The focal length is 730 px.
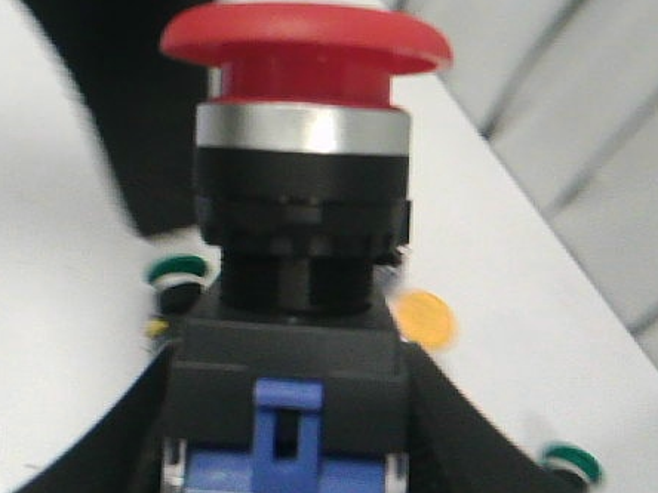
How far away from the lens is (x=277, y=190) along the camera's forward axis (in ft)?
0.293

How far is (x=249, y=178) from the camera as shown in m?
0.090

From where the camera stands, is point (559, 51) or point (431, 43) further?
point (559, 51)

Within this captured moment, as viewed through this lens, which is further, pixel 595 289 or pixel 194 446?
pixel 595 289

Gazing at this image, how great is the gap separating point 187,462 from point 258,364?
0.043 feet

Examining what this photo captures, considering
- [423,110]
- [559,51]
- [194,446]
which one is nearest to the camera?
[194,446]

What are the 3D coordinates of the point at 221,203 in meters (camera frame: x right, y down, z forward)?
(-0.014, -0.005, 0.092)

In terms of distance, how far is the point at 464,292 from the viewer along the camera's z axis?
1.779 ft

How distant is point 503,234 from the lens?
598 millimetres

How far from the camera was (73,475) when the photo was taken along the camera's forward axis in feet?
0.242

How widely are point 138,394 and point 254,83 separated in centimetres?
4.2

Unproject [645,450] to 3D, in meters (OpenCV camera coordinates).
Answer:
(0.217, 0.140, 0.525)

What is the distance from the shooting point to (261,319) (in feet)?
0.295

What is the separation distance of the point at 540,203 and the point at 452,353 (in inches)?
7.49

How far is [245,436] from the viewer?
0.083 metres

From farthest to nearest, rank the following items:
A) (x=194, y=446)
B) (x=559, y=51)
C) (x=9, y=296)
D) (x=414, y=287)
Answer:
(x=559, y=51), (x=414, y=287), (x=9, y=296), (x=194, y=446)

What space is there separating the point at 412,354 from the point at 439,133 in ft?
1.817

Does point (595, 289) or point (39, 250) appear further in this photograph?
point (595, 289)

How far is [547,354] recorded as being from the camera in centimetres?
54.1

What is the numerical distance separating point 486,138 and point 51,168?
0.382 meters

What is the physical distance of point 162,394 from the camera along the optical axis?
9.3 centimetres

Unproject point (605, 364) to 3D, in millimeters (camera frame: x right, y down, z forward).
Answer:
(203, 87, 558)

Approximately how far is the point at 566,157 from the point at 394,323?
540 millimetres
